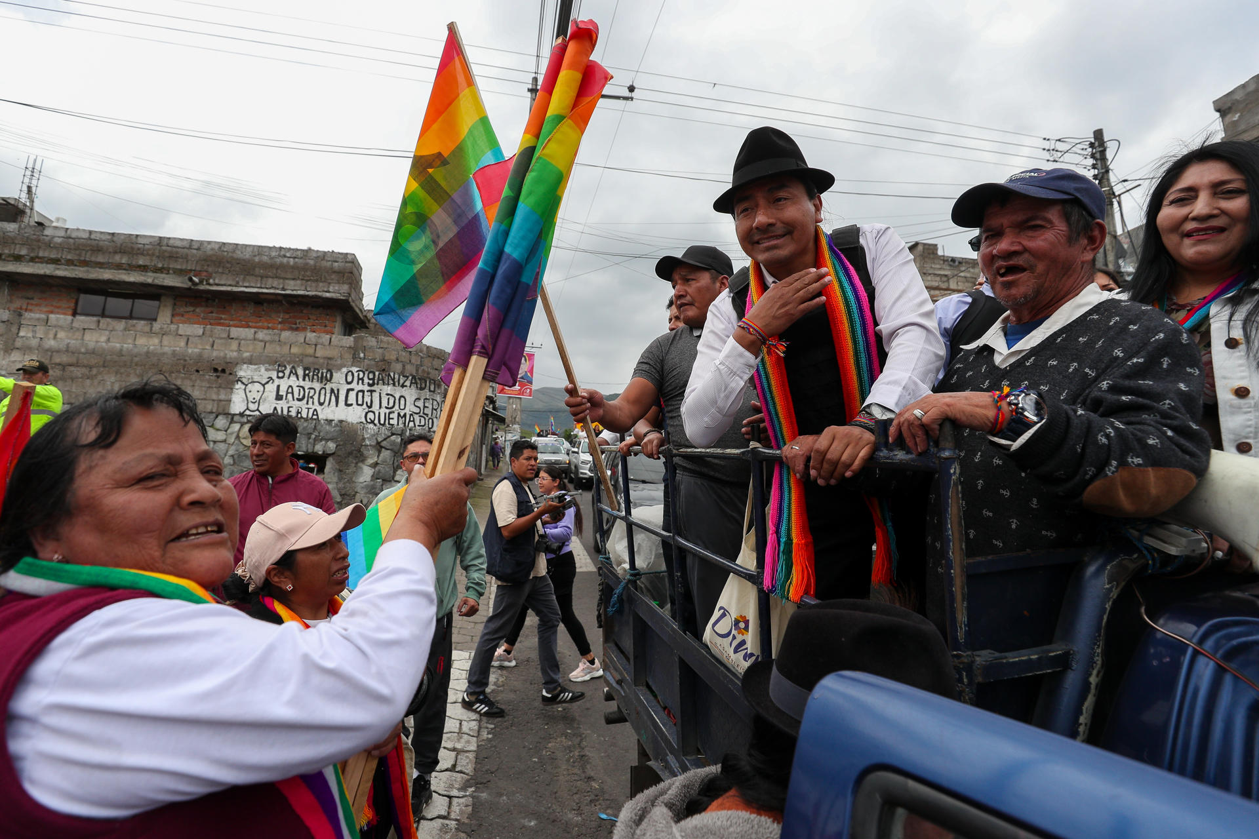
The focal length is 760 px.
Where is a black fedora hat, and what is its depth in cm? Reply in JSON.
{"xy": [846, 651], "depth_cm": 97.4}
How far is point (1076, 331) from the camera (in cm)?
128.9
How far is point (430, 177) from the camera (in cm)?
171.4
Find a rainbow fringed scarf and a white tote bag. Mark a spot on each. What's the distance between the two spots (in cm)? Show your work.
Rainbow fringed scarf: at (786, 429), depth ~ 156.3 cm
White tote bag: at (741, 613), depth ~ 154.7 cm
Offset in the image plane ~ 38.4 cm
Depth offset = 156.3 - 154.7 = 1.6 cm
Straight-line distance = sqrt(offset in the image plane**2 + depth offset**2) = sqrt(38.4**2 + 1.6**2) = 38.4 cm
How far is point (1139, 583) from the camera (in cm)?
115.6
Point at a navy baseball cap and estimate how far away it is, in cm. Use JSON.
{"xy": [1034, 189], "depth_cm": 134.2}
